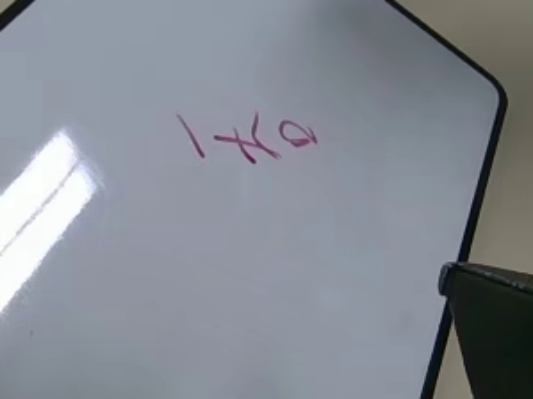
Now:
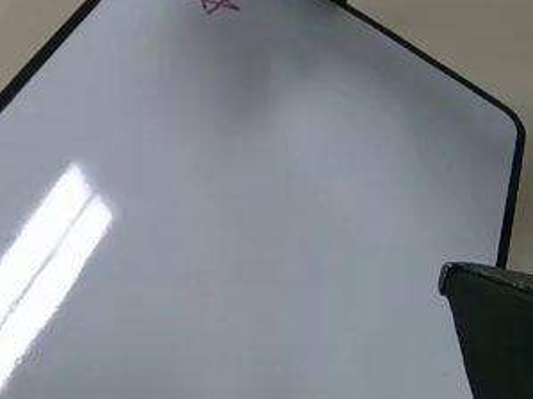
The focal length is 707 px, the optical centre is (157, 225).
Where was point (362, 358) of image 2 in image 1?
[336, 290]
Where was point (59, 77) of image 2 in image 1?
[61, 4]
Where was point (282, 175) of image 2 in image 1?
[271, 116]
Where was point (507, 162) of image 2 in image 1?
[489, 127]
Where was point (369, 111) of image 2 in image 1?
[359, 66]
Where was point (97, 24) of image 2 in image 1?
out of view
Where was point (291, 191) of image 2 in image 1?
[278, 131]
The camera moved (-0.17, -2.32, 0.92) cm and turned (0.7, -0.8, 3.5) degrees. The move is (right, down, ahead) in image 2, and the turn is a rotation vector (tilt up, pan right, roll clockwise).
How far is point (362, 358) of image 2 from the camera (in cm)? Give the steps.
Same point in image 1: (336, 290)
Lens distortion: small
Without the rotation = (336, 290) rotated by (-0.7, 0.8, -3.5) degrees = (351, 288)
Disparity in y = 288 - 358 = -70 px
Pixels from centre = 288 - 225 = 63 px
Depth = (focal length * move down - pixels from centre * move ahead) / disparity = (707 * (-2.32) - 63 * 0.92) / (-70) = (-1640.24 - 57.96) / (-70) = -1698.2 / (-70) = 24.3 cm
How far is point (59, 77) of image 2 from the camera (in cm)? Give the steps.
Same point in image 1: (61, 4)
Lens distortion: small
Without the rotation = (61, 4) rotated by (-0.7, 0.8, -3.5) degrees = (58, 20)
Disparity in y = 20 - 77 = -57 px
Pixels from centre = 20 - 225 = -205 px
Depth = (focal length * move down - pixels from centre * move ahead) / disparity = (707 * (-2.32) - (-205) * 0.92) / (-57) = (-1640.24 - (-188.6)) / (-57) = -1451.64 / (-57) = 25.5 cm
